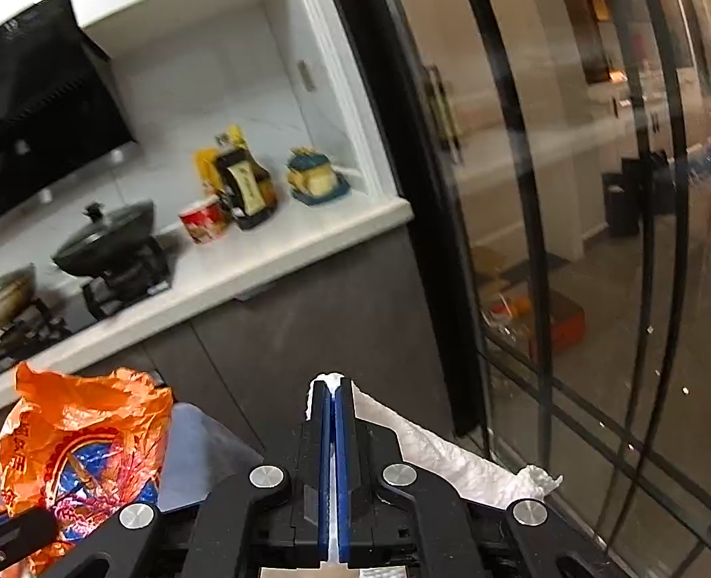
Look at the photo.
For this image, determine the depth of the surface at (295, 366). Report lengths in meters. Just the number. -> 0.926
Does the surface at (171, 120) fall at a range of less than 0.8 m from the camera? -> Nope.
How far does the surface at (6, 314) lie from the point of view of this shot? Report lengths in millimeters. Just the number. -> 829
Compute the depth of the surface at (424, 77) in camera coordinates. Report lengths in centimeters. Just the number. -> 67.9
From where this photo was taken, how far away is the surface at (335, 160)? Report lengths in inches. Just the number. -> 46.5
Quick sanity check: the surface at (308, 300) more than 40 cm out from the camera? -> Yep.
